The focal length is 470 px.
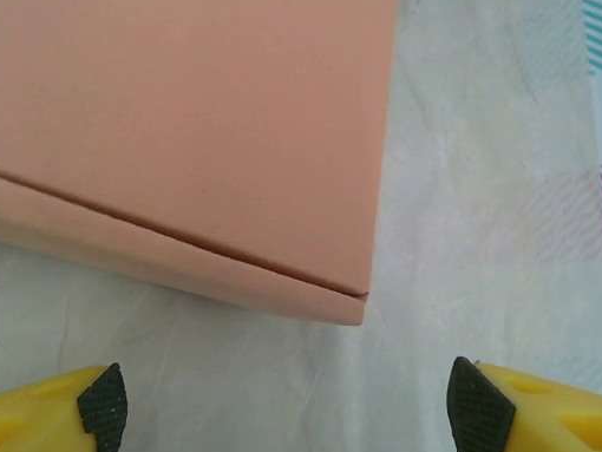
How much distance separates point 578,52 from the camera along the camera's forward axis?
398 mm

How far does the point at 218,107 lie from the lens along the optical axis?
10.2 cm

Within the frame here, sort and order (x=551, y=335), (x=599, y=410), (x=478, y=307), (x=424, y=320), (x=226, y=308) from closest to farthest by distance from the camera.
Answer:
(x=599, y=410), (x=226, y=308), (x=424, y=320), (x=478, y=307), (x=551, y=335)

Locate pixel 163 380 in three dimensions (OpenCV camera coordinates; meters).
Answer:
(-0.039, 0.044, 0.132)

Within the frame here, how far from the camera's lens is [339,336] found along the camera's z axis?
0.18 m

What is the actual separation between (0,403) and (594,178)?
43.4cm

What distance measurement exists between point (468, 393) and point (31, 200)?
8.4 cm

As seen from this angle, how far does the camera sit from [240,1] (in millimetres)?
110

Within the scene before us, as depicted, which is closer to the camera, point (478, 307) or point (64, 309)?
point (64, 309)

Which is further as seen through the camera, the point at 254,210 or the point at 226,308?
the point at 226,308

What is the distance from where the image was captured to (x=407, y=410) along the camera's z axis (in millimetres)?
203

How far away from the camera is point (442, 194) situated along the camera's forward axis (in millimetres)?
237

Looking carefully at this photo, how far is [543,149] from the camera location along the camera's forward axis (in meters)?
0.33

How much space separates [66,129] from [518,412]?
3.43 inches

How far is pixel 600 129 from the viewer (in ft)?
1.41

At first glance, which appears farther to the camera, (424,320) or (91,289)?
(424,320)

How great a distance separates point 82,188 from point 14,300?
48mm

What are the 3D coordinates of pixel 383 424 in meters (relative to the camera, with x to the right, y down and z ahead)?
(0.033, 0.081, 0.191)

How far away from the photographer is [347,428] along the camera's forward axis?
0.584ft

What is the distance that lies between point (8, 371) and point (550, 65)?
0.39 meters

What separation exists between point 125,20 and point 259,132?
36 mm

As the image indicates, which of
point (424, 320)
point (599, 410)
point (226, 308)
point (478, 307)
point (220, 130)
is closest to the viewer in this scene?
point (599, 410)

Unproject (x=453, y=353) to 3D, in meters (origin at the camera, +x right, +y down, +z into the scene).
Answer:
(0.074, 0.062, 0.230)
